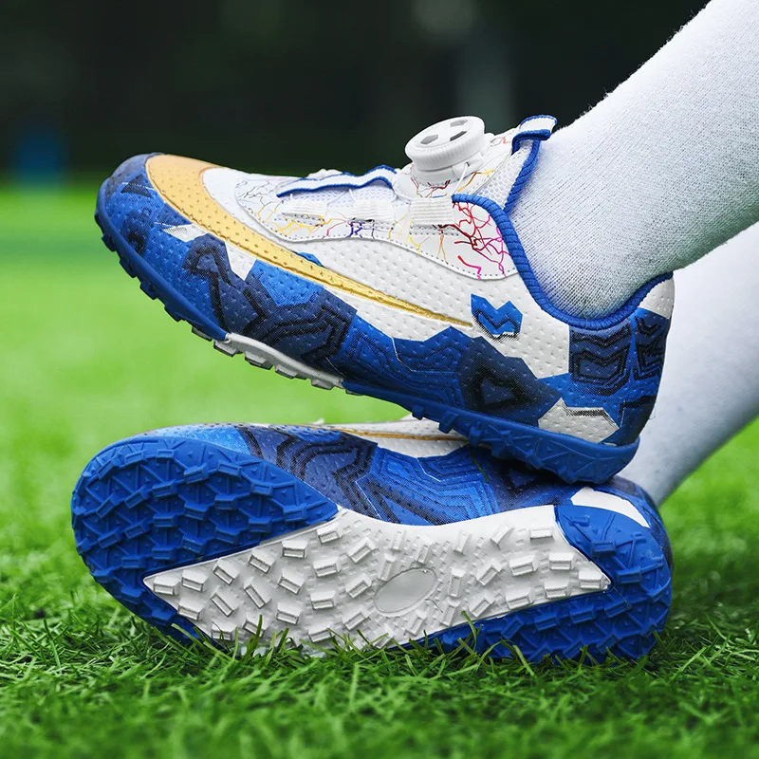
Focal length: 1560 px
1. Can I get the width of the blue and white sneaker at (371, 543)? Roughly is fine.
Roughly 9 centimeters.
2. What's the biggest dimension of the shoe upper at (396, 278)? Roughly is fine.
Probably 24 centimeters.
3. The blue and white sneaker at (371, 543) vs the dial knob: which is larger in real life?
The blue and white sneaker, in real size.
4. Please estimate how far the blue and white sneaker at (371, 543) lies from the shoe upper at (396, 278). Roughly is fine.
It's about 11 centimeters.
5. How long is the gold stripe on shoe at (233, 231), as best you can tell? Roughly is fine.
About 15 centimeters.
